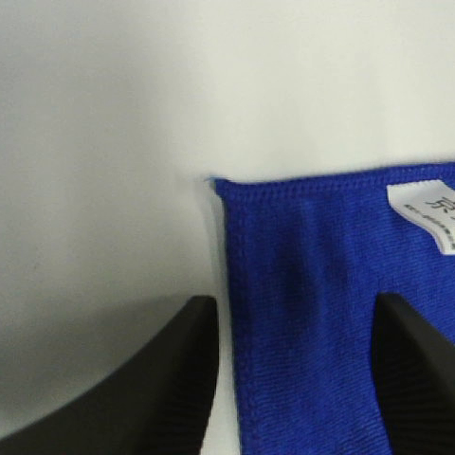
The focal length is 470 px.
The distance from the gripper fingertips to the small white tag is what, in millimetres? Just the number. 62
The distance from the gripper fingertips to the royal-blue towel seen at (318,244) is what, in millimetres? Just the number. 32
